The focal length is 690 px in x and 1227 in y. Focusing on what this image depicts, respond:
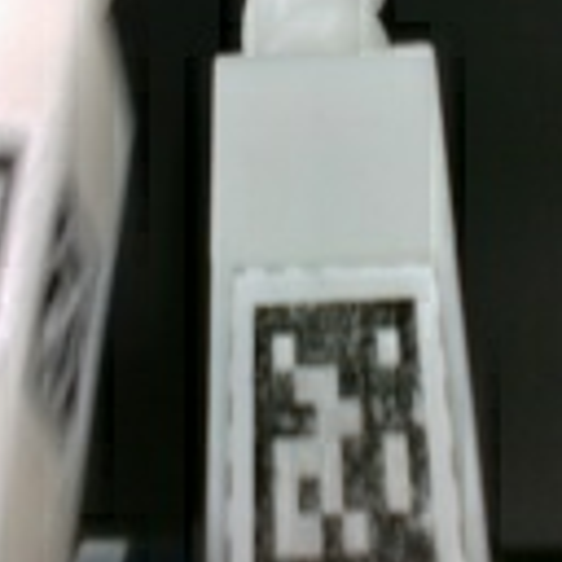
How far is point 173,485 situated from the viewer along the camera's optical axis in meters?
0.12

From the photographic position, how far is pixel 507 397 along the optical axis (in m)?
0.12

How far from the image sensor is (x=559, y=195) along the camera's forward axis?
0.13m

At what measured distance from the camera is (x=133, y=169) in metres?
0.13

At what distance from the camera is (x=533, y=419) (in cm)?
11.7

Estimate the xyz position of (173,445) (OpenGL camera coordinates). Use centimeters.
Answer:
(-1.8, -1.5, -11.7)

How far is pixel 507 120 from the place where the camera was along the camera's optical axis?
0.13 metres

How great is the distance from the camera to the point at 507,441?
0.12 m

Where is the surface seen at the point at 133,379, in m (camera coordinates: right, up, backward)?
(-0.025, -0.010, -0.121)

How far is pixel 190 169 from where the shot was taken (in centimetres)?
13.2

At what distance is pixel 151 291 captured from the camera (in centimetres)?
12.5

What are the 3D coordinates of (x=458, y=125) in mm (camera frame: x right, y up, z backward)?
(35, 17, -134)
